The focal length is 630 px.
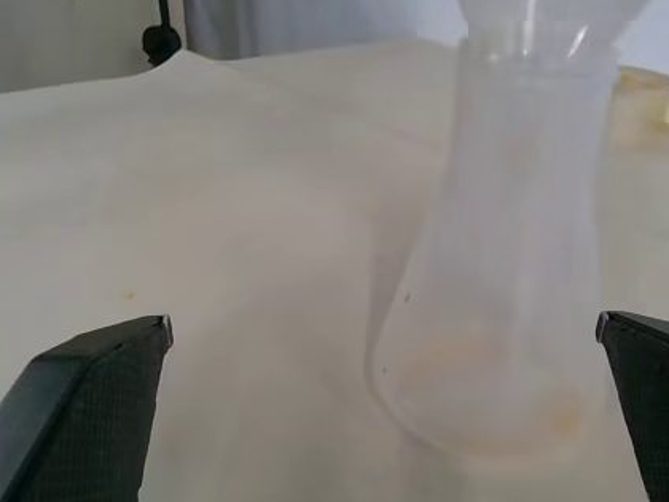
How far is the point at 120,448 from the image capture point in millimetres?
78

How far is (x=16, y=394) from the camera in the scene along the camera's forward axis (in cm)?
6.9

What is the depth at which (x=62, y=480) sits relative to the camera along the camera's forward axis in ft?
0.21

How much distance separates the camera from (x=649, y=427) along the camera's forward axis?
0.275 feet

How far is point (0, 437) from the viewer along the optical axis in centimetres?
6.3

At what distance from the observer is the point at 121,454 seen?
7.9 centimetres

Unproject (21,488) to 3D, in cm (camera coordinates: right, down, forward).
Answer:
(-2.9, 2.2, 5.8)

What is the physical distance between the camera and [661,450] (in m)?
0.08

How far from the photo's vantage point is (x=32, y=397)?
0.07 meters

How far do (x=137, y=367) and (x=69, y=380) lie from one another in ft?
0.06

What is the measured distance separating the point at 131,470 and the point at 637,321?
0.07 metres

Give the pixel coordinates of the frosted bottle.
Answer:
(508, 284)

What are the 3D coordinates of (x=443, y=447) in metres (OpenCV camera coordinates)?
(0.039, 0.069, 0.219)
